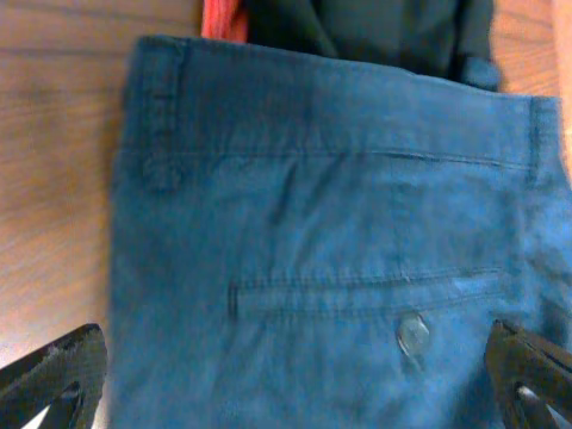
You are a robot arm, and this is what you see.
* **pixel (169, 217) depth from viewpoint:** 5.9 inches.
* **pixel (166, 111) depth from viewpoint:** 5.8 inches.
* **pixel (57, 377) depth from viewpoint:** 3.1 inches.
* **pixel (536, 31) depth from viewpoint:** 12.5 inches.
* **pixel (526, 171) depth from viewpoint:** 8.4 inches.
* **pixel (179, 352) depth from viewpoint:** 6.0 inches.
